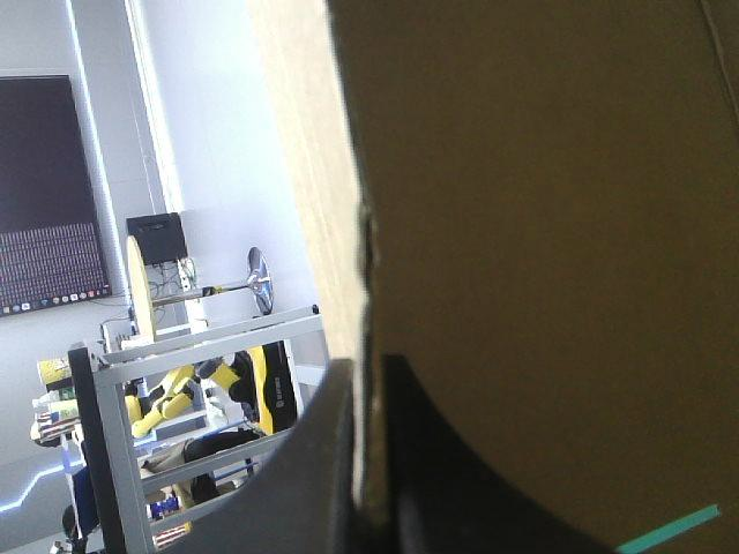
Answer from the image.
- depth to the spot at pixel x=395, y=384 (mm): 101
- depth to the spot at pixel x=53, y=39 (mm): 4566
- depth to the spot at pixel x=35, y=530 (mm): 3739
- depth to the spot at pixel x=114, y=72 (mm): 4714
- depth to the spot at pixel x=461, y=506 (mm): 67
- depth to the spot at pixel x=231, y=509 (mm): 68
